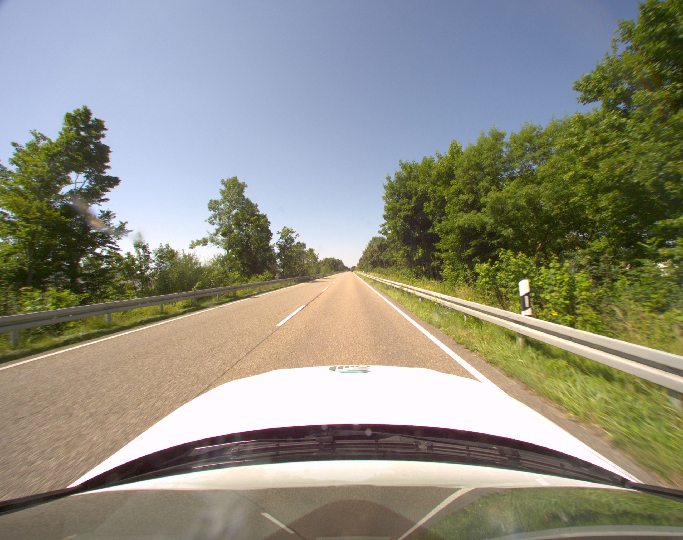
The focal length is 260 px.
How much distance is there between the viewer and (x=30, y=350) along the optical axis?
518 cm

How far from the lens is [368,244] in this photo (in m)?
68.1

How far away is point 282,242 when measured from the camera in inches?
1940

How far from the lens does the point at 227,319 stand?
8.45m

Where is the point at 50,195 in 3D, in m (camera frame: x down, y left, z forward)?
(-3.62, 14.89, 12.88)

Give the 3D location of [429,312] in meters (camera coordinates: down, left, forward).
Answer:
(1.29, -2.46, 7.54)

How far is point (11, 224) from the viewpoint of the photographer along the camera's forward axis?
1185 centimetres

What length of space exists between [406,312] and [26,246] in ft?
63.6

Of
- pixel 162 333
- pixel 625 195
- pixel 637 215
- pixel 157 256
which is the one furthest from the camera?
pixel 157 256

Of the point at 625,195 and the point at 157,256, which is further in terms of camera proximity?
the point at 157,256

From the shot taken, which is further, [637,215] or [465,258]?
[465,258]

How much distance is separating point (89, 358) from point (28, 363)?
851 millimetres

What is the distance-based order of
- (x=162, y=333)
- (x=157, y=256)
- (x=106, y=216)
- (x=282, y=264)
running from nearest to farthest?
(x=162, y=333) < (x=106, y=216) < (x=157, y=256) < (x=282, y=264)

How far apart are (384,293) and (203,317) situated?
10335 mm

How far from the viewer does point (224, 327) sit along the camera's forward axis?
711 cm

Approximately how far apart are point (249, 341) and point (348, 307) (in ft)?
17.4

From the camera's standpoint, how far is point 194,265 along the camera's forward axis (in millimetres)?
18097

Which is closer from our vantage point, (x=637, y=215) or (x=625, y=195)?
(x=625, y=195)

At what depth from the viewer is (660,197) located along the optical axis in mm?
6363

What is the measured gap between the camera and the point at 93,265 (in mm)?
16821

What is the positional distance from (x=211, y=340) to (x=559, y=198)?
14205 mm

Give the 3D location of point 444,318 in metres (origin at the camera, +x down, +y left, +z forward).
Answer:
(1.25, -2.51, 6.53)

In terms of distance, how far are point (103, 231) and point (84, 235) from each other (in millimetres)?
1365
